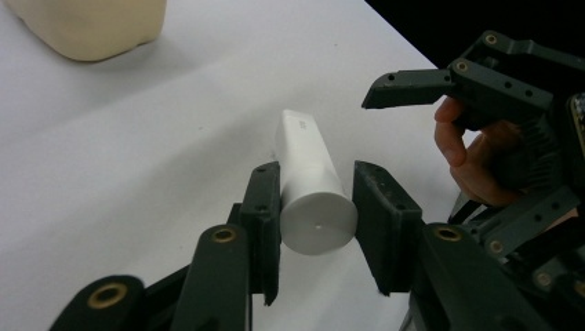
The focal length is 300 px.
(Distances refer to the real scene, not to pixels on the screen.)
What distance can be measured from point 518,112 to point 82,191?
0.778 ft

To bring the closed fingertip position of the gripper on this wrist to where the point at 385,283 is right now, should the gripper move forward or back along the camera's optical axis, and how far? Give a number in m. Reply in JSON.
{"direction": "back", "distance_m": 0.042}

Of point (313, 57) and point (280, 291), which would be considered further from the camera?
point (313, 57)

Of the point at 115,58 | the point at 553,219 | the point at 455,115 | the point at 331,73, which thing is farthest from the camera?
the point at 331,73

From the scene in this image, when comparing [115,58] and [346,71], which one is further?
[346,71]

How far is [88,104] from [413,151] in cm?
29.9

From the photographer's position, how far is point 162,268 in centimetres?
16.9

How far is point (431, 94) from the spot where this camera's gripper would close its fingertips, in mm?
86

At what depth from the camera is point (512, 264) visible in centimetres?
13.5

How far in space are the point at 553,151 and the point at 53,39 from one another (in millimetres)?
293

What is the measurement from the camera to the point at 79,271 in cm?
15.3

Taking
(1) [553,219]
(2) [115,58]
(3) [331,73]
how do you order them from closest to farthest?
(1) [553,219]
(2) [115,58]
(3) [331,73]

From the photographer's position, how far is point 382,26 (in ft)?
1.488

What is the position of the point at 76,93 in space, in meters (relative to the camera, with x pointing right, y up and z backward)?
(-0.144, 0.049, -0.198)

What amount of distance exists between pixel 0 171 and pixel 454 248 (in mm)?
214

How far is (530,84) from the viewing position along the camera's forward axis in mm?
145

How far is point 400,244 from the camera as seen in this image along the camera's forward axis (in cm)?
6.9

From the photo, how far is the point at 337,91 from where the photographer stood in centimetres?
32.2

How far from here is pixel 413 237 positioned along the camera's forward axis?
0.228 ft

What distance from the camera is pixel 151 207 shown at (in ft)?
0.601

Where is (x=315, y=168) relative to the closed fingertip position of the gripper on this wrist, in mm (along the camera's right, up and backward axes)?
(-2, 6, 17)

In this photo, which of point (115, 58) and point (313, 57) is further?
point (313, 57)

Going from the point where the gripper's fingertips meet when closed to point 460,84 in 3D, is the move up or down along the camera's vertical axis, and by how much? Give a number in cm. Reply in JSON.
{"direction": "up", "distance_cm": 4.8}

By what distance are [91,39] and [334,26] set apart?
0.289 metres

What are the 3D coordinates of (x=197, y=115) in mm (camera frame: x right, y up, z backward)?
(-73, 39, -231)

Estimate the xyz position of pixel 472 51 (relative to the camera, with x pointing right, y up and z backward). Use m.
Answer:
(0.095, 0.060, -0.157)

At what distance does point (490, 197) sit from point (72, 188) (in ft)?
0.813
